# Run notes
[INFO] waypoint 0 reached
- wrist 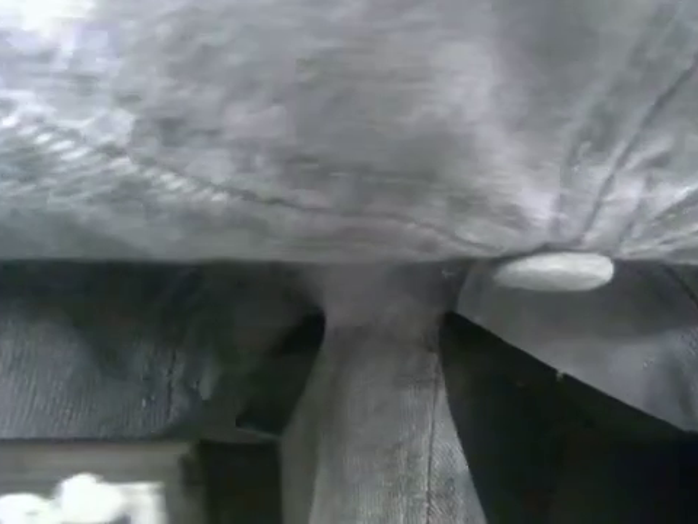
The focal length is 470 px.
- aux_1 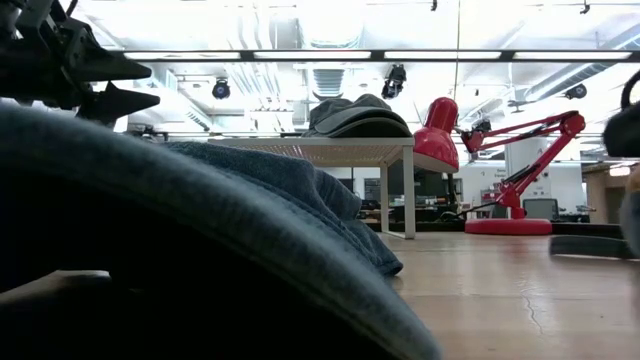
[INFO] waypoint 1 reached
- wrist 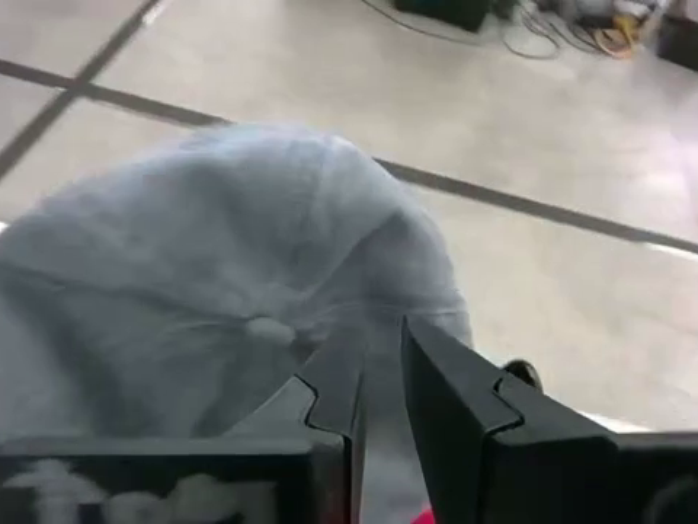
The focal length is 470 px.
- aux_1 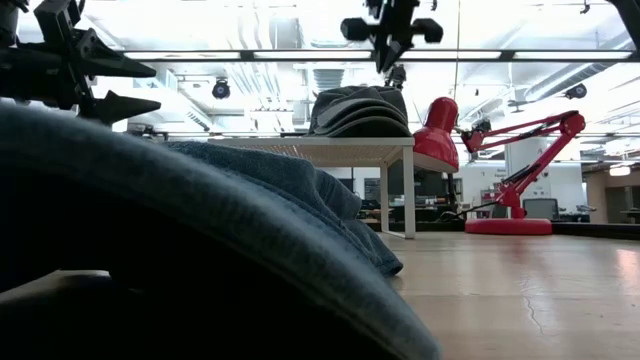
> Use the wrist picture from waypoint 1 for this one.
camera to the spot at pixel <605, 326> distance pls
1440 mm
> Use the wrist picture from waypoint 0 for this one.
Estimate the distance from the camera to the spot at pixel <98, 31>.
79 mm
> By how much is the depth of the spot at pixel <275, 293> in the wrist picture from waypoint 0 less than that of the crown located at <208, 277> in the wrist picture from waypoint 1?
45 mm
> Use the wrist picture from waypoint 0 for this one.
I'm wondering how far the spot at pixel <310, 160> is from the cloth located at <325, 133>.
6 mm
